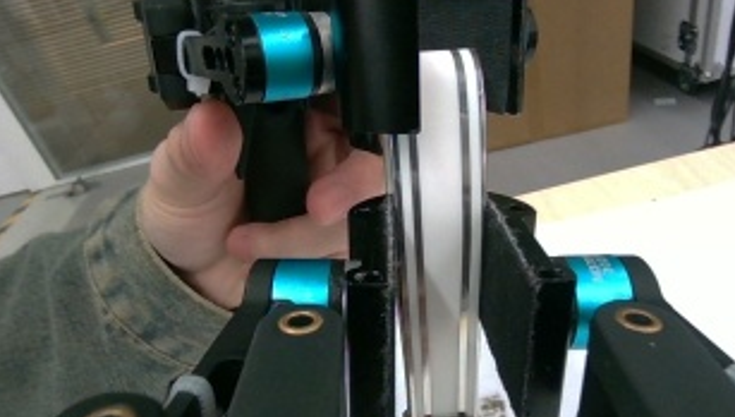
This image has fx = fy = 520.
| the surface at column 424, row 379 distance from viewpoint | 92mm |
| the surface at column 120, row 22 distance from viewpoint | 2232mm |
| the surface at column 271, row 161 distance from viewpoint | 187mm |
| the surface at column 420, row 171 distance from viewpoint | 88mm |
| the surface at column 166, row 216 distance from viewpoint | 185mm |
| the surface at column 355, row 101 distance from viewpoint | 86mm |
